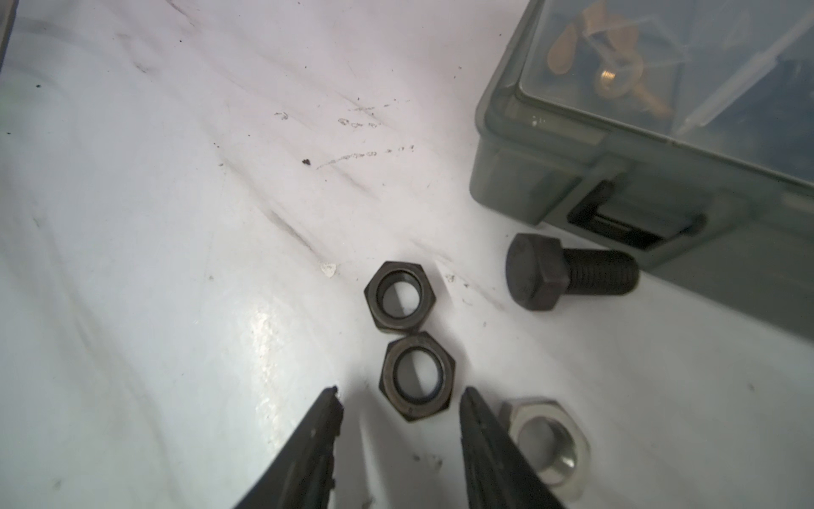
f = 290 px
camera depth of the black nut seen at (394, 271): 0.105 m
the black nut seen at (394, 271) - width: 0.023 m
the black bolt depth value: 0.090 m
